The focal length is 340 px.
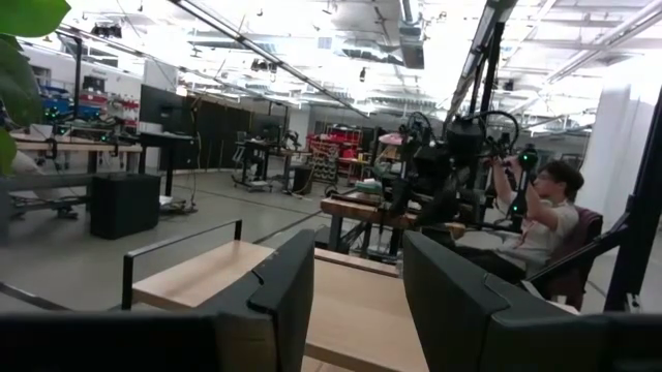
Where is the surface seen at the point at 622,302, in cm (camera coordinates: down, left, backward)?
(21.9, -55.8, -64.0)

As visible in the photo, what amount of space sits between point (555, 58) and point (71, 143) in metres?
5.685

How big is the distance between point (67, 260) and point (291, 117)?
3726mm

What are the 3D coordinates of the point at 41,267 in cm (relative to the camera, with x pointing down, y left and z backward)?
(61.5, 228.1, -259.5)

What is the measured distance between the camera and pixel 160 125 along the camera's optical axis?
170.19 inches

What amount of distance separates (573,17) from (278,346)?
4698mm

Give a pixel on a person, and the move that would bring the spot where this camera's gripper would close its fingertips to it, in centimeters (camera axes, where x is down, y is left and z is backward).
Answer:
(543, 216), offset (12.1, -105.2, -156.7)

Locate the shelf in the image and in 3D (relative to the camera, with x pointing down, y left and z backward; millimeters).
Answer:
[207,274], at (99, 146, -387)

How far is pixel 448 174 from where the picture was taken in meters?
0.648

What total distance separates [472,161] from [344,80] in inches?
196.65

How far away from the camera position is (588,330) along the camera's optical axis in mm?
39

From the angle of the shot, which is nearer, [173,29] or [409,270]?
[409,270]

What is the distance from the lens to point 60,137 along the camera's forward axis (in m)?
3.152

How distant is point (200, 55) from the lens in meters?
5.323

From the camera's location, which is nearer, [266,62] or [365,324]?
[365,324]

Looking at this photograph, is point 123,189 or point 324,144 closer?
point 123,189

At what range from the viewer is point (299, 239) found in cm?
9.7

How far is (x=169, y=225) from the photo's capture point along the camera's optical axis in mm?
3825

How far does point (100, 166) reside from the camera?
12.049 feet
